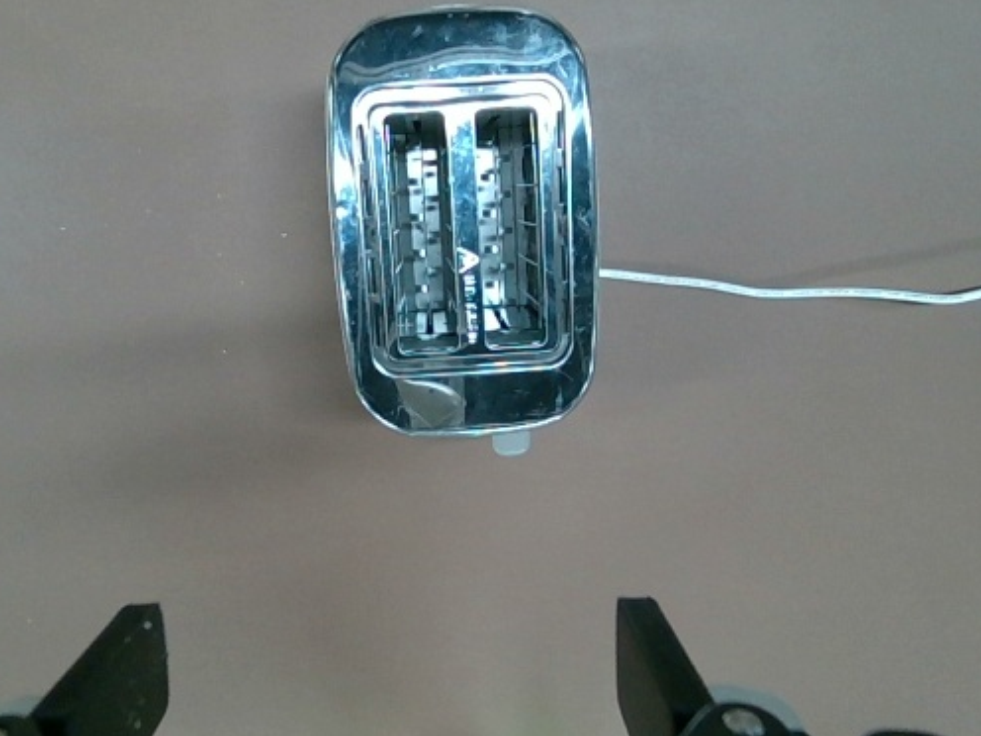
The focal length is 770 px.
Any idea how wide the toaster is? Tell me briefly.
=> Best guess: 6.1 inches.
Compute the real length of the toaster. Tell me briefly.
=> 9.7 inches end to end.
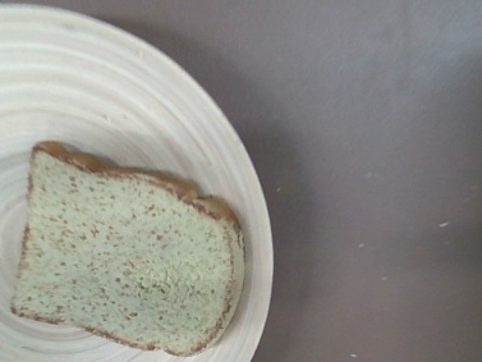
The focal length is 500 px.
Any idea how wide the bread is? Tell me briefly.
=> Best guess: 5.6 inches.
